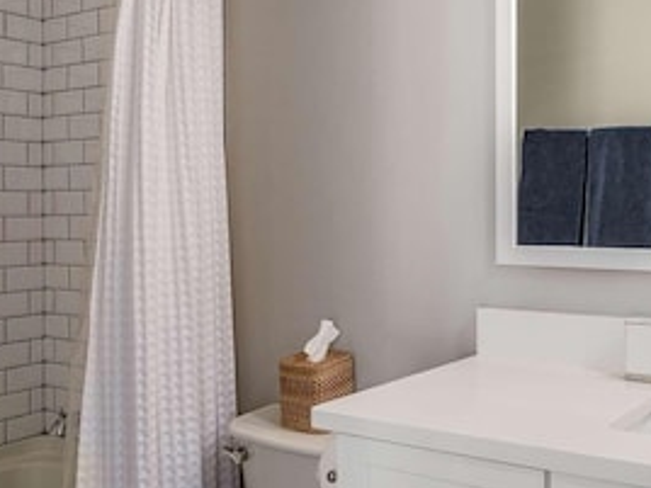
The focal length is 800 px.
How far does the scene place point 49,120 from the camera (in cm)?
277

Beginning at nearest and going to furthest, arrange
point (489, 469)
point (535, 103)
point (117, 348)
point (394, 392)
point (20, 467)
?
point (489, 469), point (394, 392), point (535, 103), point (117, 348), point (20, 467)

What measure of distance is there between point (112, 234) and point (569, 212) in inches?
40.7

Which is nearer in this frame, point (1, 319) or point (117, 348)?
point (117, 348)

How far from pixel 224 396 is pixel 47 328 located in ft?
3.06

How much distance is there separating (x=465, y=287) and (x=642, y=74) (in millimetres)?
598

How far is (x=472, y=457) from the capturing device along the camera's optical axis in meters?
1.10

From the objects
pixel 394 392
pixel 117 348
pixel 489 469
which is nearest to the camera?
pixel 489 469

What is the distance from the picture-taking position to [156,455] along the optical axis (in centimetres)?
195

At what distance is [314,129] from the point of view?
6.60ft

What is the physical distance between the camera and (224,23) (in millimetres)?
2206

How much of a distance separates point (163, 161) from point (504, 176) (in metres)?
0.80

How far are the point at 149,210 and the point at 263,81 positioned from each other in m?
0.46

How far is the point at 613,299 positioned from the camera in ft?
4.98

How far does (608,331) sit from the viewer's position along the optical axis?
4.84 feet

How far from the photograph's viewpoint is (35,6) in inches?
109

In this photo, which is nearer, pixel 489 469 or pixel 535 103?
pixel 489 469

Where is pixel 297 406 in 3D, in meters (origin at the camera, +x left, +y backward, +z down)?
(0.05, -1.87, 0.37)

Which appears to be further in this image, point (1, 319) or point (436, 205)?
point (1, 319)

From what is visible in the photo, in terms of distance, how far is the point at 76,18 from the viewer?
2.66 metres

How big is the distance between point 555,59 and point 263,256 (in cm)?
93

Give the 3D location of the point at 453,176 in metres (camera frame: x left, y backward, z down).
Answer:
(-0.29, -1.76, -0.15)

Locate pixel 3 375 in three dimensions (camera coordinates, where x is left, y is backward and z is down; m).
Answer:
(0.95, -2.71, 0.40)
